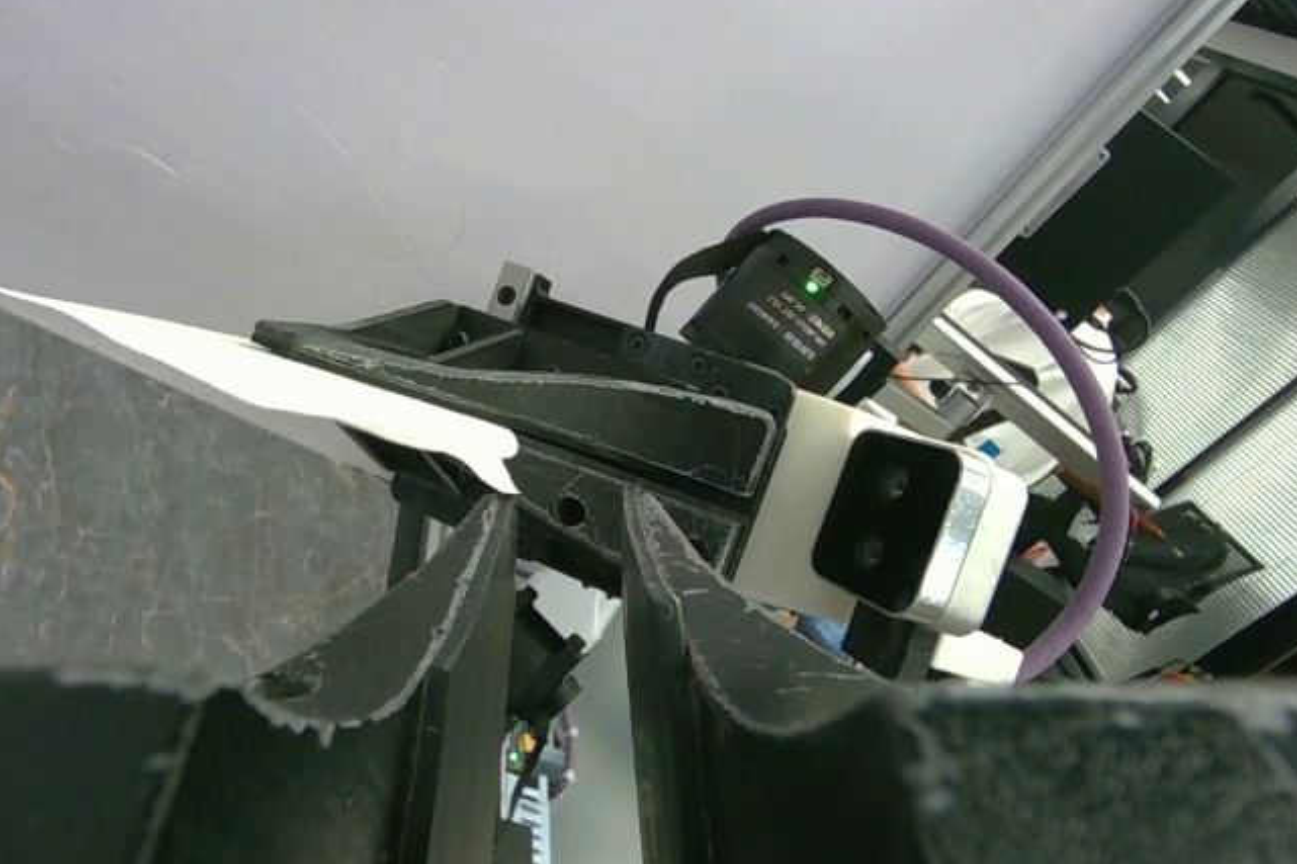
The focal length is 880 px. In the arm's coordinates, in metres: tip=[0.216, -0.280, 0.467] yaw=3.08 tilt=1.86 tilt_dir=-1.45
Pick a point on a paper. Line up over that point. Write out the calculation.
Paper: at (231, 365)
Spot straight below the gripper: below the image
Error right in the image: about -0.062 m
Error up in the image: about 0.037 m
Image right, in the arm's axes = (cos(yaw), sin(yaw)) = (cos(3.08), sin(3.08)) = (-0.998, 0.062)
Image up, in the arm's axes = (-sin(yaw), cos(yaw)) = (-0.062, -0.998)
Move = error right * image right + error up * image up = -0.062 * (-0.998, 0.062) + 0.037 * (-0.062, -0.998) = (0.060, -0.041) m
Target = tip + move = (0.216, -0.280) + (0.060, -0.041) = (0.276, -0.321) m
Length of the move = sqrt(0.060^2 + (-0.041)^2) = 0.073 m
Lined up to begin with (within 0.02 m)? 0.073 >= 0.02, so no
